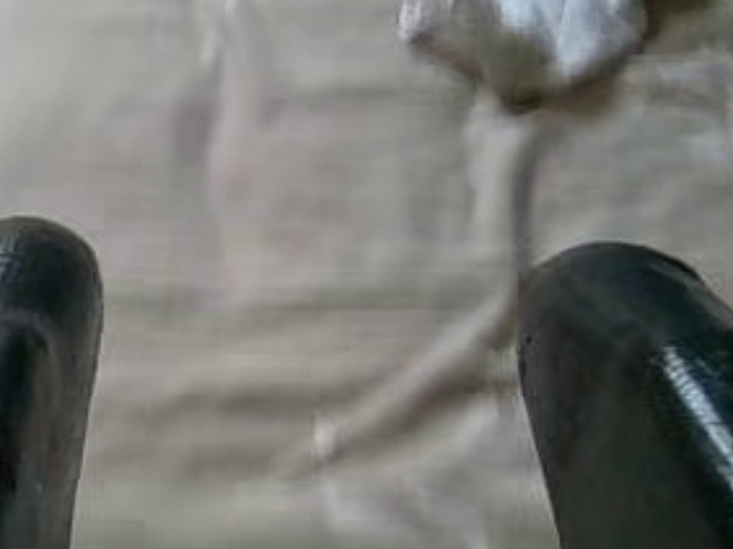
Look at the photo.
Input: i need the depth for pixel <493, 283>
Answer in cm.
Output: roughly 49.5 centimeters
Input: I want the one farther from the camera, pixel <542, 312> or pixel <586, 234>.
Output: pixel <586, 234>
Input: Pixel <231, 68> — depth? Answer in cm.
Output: roughly 58.5 centimeters
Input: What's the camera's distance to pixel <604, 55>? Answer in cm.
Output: roughly 58.3 centimeters
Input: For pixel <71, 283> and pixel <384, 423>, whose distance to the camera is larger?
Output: pixel <384, 423>
